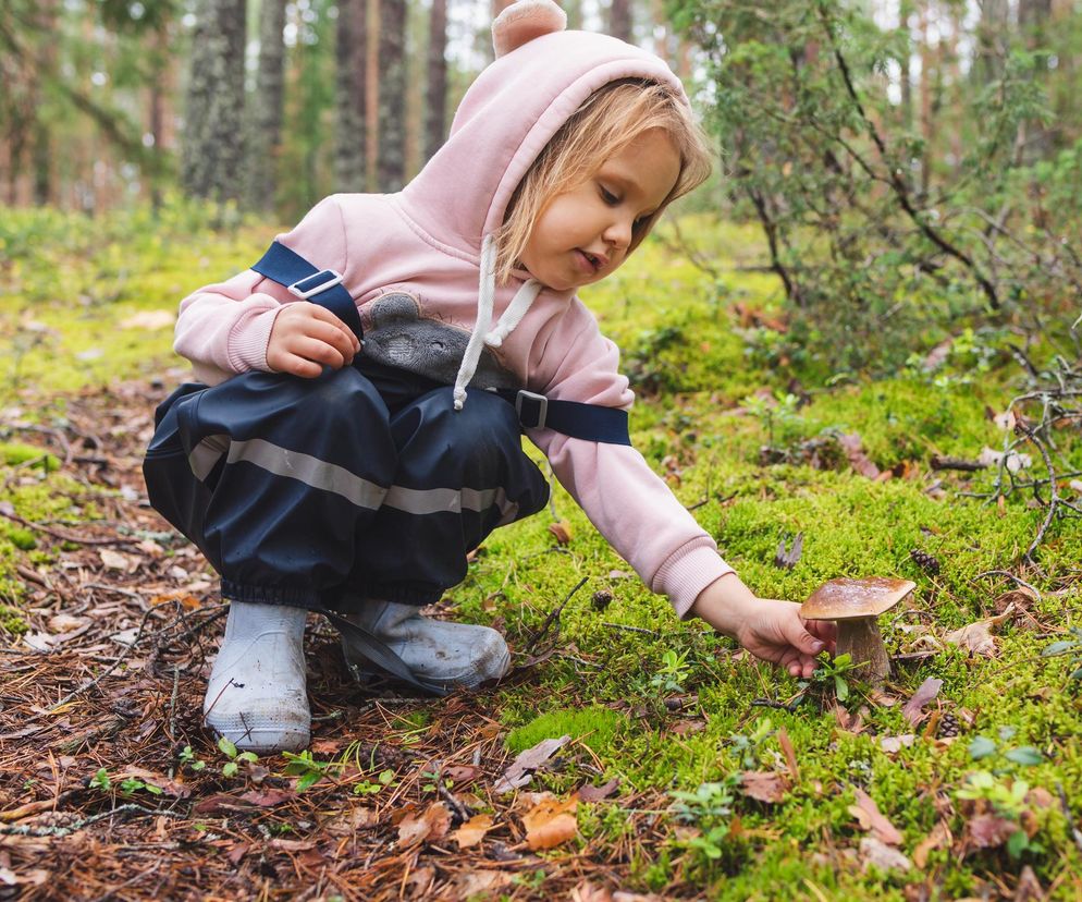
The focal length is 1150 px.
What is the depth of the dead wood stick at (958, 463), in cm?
123.4
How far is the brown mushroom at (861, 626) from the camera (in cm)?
83.0
